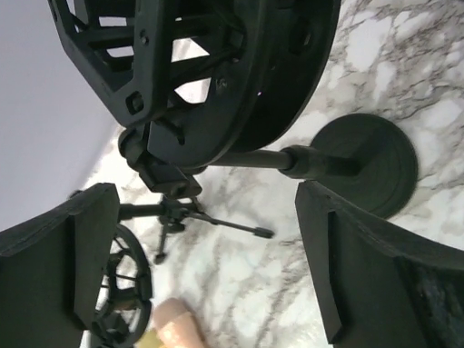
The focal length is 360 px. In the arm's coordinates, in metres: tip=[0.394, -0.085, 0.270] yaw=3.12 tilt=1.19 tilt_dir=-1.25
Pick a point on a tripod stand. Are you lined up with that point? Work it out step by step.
Tripod stand: at (171, 211)
Going straight down, the gripper lands at: (206, 191)
Error right in the image ≈ -0.225 m
Error up in the image ≈ -0.006 m
Image right, in the arm's axes = (cos(yaw), sin(yaw)) = (cos(3.12), sin(3.12)) = (-1.000, 0.022)
Image up, in the arm's axes = (-sin(yaw), cos(yaw)) = (-0.022, -1.000)
Move = error right × image right + error up × image up = -0.225 × (-1.000, 0.022) + (-0.006) × (-0.022, -1.000) = (0.225, 0.001) m
New position = tip + move = (0.394, -0.085) + (0.225, 0.001) = (0.619, -0.084) m
Distance to move = √(0.225² + 0.001²) = 0.225 m
Lined up (within 0.02 m)? 0.225 ≥ 0.02, so no
